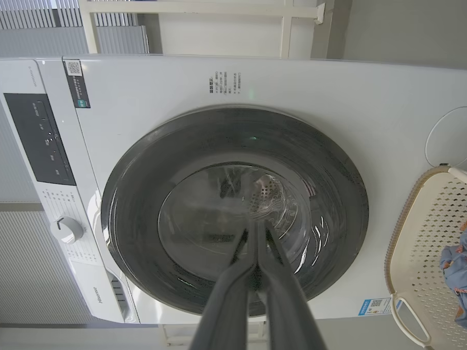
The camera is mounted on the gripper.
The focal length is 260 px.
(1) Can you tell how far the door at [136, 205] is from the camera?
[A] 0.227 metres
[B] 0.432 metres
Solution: [B]
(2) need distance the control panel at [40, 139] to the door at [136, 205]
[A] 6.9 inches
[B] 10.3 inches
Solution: [A]
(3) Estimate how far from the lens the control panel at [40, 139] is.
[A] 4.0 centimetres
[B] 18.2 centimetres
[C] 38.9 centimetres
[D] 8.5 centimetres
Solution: [C]
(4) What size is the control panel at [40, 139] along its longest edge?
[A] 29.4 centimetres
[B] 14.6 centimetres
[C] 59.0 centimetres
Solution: [B]
